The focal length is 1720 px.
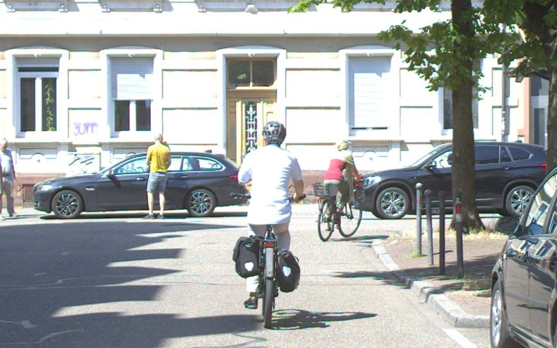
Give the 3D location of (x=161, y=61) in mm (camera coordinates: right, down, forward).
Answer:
(-2952, -2841, 43749)

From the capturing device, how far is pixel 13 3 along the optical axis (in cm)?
4345

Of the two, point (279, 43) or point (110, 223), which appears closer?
point (110, 223)

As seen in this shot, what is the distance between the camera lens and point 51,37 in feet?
143

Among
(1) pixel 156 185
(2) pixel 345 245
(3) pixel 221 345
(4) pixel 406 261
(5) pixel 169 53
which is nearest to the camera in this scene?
(3) pixel 221 345

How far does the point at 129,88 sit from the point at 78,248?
16245 mm

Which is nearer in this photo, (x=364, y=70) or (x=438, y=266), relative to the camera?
(x=438, y=266)

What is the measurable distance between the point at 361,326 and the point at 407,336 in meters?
0.83

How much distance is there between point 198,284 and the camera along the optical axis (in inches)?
800

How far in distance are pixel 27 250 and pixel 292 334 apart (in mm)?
13480

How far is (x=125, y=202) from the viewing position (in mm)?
38685

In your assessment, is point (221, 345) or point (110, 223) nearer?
point (221, 345)

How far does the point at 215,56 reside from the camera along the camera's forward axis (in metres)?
43.6

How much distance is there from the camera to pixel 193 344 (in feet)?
46.3

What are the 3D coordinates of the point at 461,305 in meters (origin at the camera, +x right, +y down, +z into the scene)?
(1.79, 1.28, 16.81)

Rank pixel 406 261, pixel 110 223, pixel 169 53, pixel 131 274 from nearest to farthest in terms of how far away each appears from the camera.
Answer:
pixel 131 274
pixel 406 261
pixel 110 223
pixel 169 53

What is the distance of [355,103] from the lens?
43.6 m

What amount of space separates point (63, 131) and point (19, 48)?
2.34m

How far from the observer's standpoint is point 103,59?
43525 millimetres

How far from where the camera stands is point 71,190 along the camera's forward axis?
1526 inches

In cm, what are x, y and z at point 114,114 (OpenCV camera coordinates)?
(-414, -149, 4357)

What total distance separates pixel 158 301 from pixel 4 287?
3140 millimetres

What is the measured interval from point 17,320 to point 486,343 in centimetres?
469
